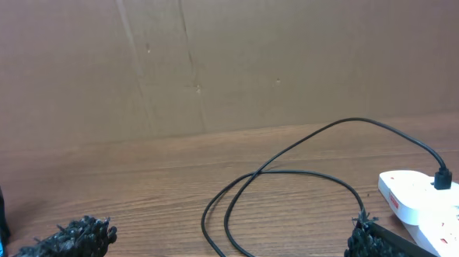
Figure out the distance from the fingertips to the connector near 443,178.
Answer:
28.2 centimetres.
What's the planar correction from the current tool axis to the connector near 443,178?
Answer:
Right: 22.4 centimetres, then down: 7.7 centimetres.
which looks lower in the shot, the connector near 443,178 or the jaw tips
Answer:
The jaw tips.
